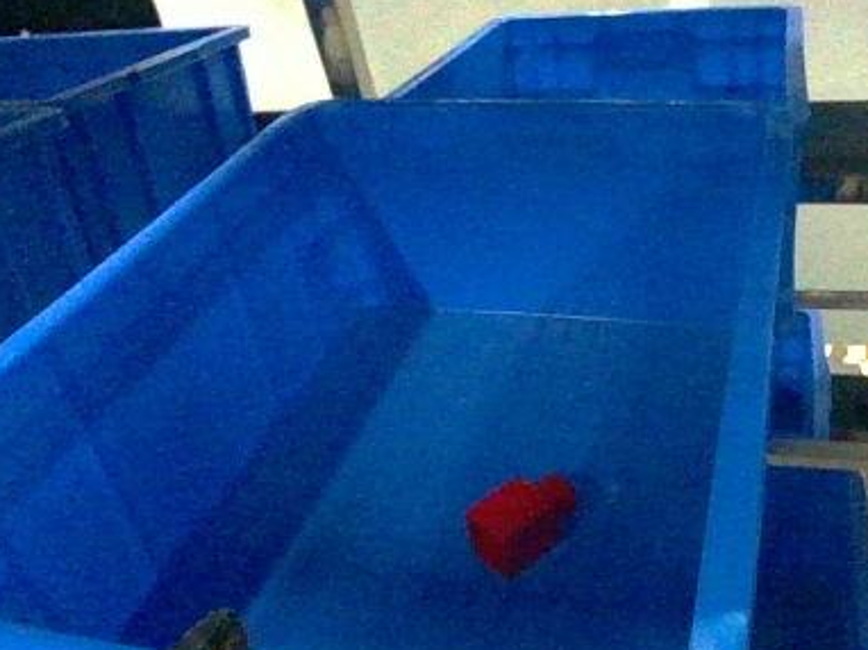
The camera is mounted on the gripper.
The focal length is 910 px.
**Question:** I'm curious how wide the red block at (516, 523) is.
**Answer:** Around 42 mm

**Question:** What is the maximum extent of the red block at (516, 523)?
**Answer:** Around 61 mm

